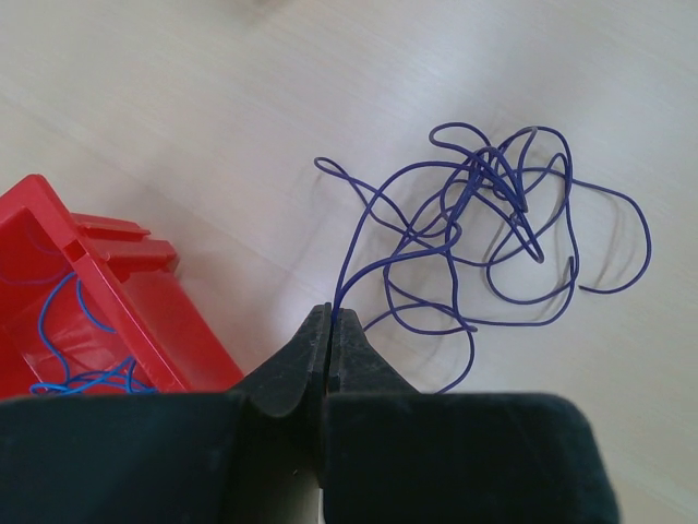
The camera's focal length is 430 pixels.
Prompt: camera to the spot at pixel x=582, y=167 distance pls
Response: 22.9 cm

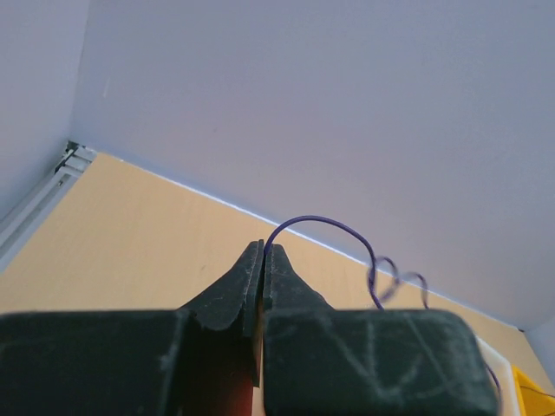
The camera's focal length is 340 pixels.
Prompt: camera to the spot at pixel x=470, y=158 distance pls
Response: 57.0 cm

